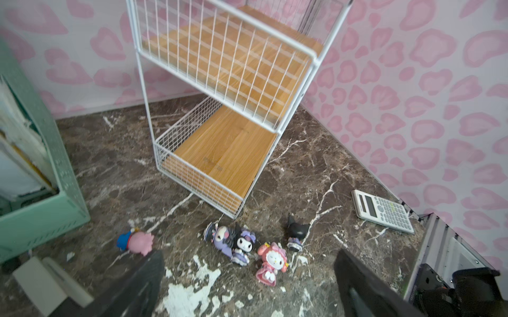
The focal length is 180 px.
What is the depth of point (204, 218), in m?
0.359
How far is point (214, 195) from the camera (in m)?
0.379
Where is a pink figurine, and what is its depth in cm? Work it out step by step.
Pixel: (272, 253)
Opposite edges: (262, 263), (288, 265)
Size in the image = √((288 - 262)² + (265 - 263)²) = 26 px
Real size ≈ 4.9 cm
Depth = focal length × real size / size in the image = 180 × 4.9 / 26 = 33.9 cm
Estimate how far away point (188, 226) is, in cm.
34.2
